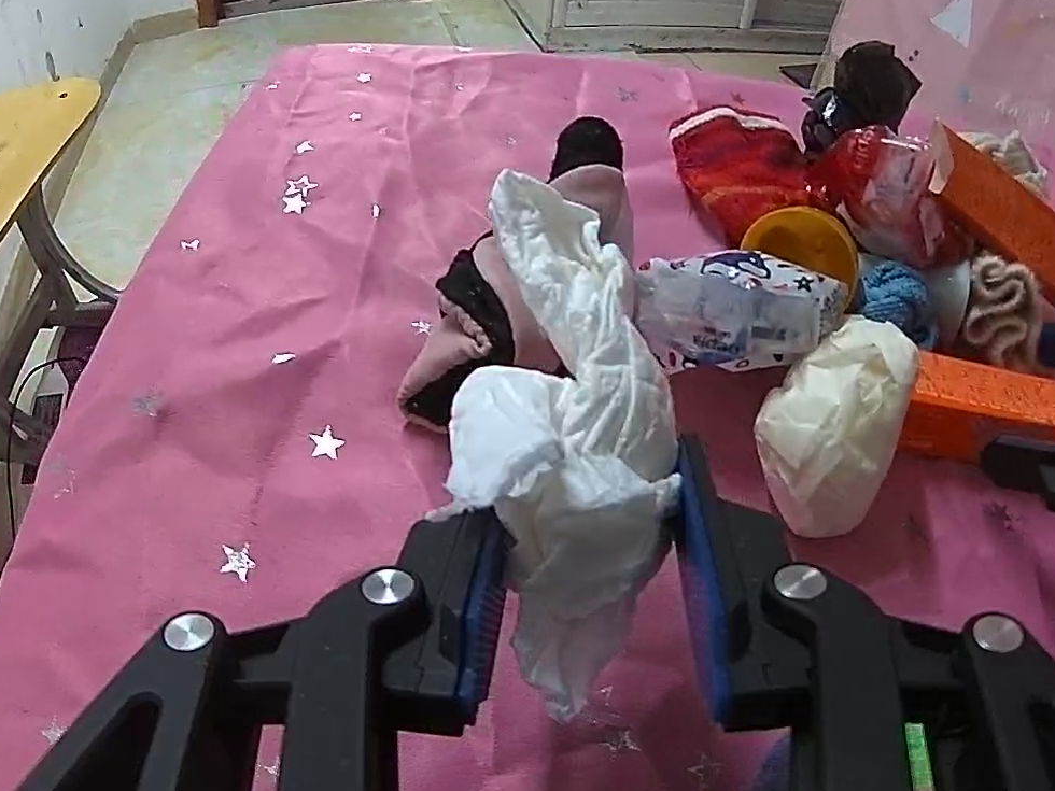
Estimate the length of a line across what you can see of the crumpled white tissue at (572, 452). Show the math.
True size: about 3.7 cm
Endpoints: (449, 429), (671, 471)
Apparent size = sqrt((671 - 449)^2 + (471 - 429)^2) = 226 px
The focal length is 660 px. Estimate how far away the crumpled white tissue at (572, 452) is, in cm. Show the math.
Distance = focal length * true size / apparent size = 660 * 3.7 / 226 = 10.8 cm
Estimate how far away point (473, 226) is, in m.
0.236
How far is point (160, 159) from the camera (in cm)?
144.3
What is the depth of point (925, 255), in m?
0.213
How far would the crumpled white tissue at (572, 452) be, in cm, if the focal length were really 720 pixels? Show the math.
Distance = focal length * true size / apparent size = 720 * 3.7 / 226 = 11.8 cm
